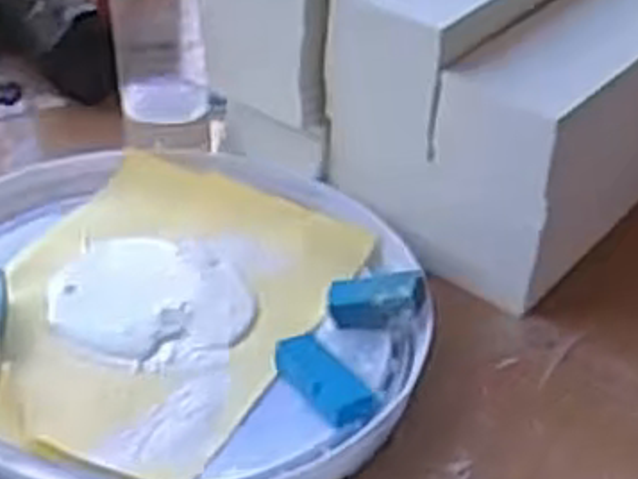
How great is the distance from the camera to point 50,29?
893 millimetres

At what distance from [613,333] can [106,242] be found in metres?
0.33

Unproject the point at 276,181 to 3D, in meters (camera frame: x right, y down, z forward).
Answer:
(-0.028, -0.039, 0.801)

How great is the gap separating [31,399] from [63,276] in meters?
0.11

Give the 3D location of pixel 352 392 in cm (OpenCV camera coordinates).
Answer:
(1.8, 8.2, 63.4)

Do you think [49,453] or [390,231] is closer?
[49,453]

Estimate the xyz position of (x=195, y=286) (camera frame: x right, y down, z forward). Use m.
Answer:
(-0.073, 0.028, 0.723)

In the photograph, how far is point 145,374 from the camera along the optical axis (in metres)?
0.66

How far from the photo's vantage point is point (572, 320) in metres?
0.75

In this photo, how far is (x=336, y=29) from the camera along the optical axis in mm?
738

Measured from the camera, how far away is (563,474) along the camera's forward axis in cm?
64.8

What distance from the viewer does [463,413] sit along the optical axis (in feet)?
2.22

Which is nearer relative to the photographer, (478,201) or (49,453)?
(49,453)

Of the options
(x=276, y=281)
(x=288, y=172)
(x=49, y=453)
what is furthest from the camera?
(x=288, y=172)

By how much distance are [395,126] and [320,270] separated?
102mm

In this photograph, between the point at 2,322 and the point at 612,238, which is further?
the point at 612,238

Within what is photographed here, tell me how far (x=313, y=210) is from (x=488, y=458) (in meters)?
0.22

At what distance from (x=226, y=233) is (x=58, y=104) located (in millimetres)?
244

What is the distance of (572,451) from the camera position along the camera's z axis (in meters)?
0.66

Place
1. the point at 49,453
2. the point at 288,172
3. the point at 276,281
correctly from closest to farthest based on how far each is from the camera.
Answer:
the point at 49,453 < the point at 276,281 < the point at 288,172

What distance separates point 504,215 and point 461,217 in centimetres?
3.1

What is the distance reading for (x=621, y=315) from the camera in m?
0.76

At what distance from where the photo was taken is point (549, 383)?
2.317 feet
